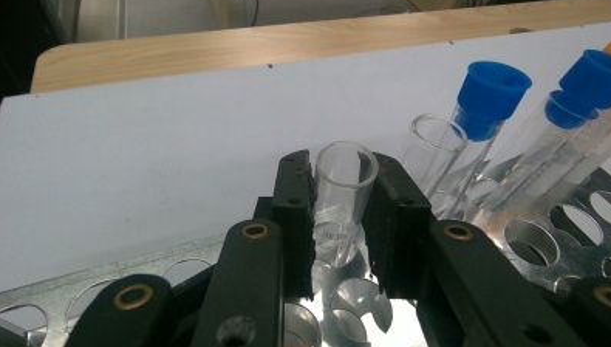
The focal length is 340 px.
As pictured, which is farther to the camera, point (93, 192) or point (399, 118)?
point (399, 118)

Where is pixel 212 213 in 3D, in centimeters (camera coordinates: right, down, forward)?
(-5.5, 2.4, 20.0)

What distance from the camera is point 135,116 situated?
9.57 inches

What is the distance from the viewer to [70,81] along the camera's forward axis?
0.29 metres

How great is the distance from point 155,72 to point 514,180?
303mm

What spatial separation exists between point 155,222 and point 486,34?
44.1cm

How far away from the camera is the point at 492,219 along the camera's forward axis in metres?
0.12

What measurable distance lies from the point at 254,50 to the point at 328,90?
11.5 cm

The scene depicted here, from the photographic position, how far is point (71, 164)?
21.1 cm

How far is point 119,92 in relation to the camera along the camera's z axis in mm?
258

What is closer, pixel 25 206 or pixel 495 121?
pixel 495 121

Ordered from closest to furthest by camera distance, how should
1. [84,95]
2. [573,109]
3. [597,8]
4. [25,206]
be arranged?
[573,109]
[25,206]
[84,95]
[597,8]

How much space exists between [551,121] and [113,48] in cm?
36.8

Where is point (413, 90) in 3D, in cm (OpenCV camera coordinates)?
(9.6, -7.3, 29.8)

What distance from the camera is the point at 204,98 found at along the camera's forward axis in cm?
26.4

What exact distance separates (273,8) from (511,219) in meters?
1.92

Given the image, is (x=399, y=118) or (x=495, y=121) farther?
(x=399, y=118)

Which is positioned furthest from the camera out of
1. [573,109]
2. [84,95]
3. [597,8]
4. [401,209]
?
[597,8]

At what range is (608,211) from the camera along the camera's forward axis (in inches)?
5.34

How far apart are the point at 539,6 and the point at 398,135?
42.1cm

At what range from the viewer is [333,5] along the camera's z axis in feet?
6.22

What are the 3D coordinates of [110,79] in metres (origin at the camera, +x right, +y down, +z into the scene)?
(-0.176, -0.085, 0.300)

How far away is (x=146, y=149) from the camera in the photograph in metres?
0.23
